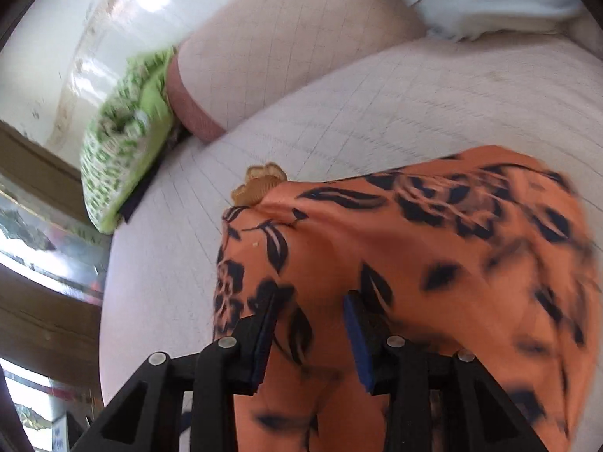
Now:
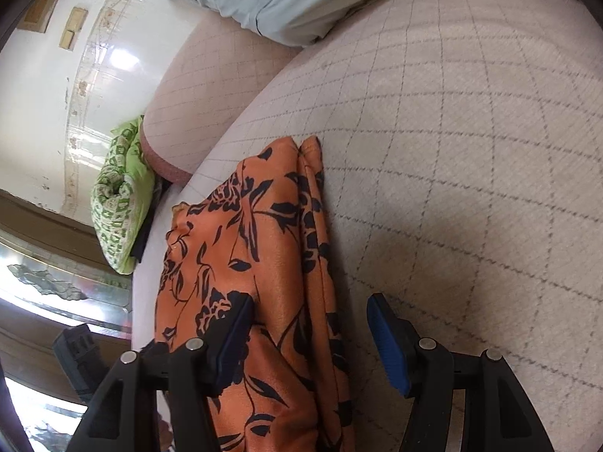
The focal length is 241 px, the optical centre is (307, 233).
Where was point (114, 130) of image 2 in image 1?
[131, 58]
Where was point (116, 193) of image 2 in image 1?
[122, 132]
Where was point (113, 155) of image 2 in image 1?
[127, 85]
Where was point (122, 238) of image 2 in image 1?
[114, 190]
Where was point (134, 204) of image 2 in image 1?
[142, 151]
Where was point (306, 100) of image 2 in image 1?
[481, 106]
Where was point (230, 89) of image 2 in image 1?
[323, 43]
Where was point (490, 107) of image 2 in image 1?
out of view
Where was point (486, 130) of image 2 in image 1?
out of view
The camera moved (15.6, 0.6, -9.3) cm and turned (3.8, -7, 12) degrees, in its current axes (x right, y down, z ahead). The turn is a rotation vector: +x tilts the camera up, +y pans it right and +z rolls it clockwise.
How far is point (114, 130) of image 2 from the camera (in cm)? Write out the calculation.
Same point in image 1: (131, 58)
Lens distortion: too large to triangulate
Depth ≈ 65.6 cm
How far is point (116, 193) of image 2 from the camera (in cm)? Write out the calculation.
Same point in image 1: (122, 132)
Lens distortion: too large to triangulate
Depth ≈ 52.1 cm
